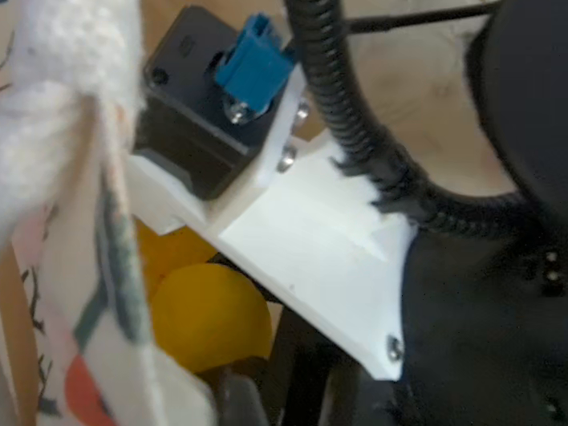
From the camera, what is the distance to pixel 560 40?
8.0cm

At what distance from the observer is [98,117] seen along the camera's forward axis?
6.5 centimetres

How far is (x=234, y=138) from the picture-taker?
0.122 meters

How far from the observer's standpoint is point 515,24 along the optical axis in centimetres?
8.5

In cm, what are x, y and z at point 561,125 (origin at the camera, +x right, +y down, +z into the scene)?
(3.5, -1.1, 7.5)

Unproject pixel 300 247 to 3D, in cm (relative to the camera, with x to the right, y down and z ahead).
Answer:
(0.3, 0.6, 13.1)

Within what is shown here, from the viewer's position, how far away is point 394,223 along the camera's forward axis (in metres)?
0.151

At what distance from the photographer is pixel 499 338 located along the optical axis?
0.137 m

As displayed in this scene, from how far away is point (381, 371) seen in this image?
0.146 m

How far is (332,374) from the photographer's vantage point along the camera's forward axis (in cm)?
14.9

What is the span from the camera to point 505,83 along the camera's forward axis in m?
0.083

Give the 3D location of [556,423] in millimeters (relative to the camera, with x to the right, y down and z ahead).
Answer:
(56, 40, 136)
